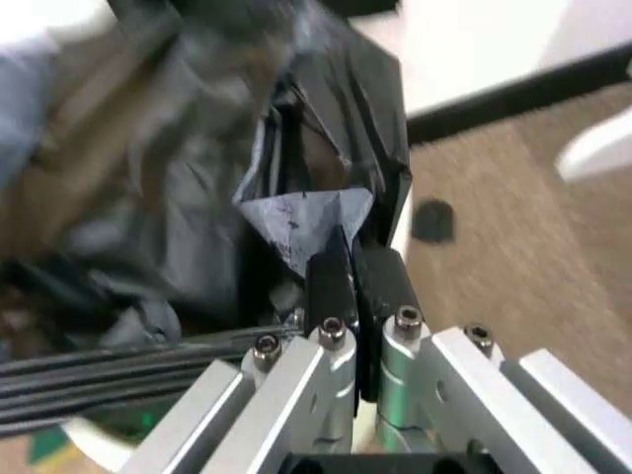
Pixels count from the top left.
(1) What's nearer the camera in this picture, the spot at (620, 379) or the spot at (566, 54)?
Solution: I'd say the spot at (620, 379).
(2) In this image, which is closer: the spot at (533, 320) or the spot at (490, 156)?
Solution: The spot at (533, 320).
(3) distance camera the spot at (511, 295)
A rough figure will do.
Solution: It's about 40cm away.
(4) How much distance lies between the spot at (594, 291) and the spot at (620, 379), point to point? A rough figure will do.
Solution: They're about 8cm apart.
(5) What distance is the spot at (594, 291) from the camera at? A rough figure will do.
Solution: I'd say 38cm.
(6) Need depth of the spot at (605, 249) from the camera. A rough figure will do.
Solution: Roughly 39cm from the viewpoint.
